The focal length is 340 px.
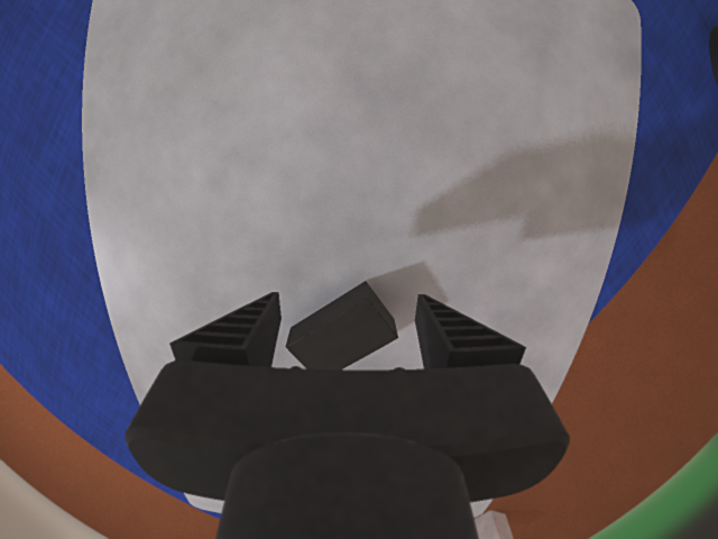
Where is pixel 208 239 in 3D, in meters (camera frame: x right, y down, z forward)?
(-0.101, -0.020, 0.210)

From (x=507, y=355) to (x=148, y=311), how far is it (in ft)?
0.820

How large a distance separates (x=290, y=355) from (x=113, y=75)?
0.801 ft

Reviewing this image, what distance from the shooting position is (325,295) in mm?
228

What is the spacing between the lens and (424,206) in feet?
0.675

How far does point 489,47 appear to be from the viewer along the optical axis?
0.166 meters

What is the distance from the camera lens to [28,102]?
0.512ft

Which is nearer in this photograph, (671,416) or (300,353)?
(300,353)

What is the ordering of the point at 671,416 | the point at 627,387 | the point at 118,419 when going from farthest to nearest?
the point at 671,416
the point at 627,387
the point at 118,419

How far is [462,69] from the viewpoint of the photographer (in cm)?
17.2

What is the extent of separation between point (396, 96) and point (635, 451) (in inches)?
111.07

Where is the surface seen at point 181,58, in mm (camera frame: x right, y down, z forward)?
(-111, -132, 162)

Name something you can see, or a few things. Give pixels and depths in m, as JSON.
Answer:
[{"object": "block", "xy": [342, 330], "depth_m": 0.209}]

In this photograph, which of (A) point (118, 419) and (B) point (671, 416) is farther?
(B) point (671, 416)

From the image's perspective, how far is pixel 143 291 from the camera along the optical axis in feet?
0.732

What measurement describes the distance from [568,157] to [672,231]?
1.385m

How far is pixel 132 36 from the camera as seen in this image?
0.151 meters

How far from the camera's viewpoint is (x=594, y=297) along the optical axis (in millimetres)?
237
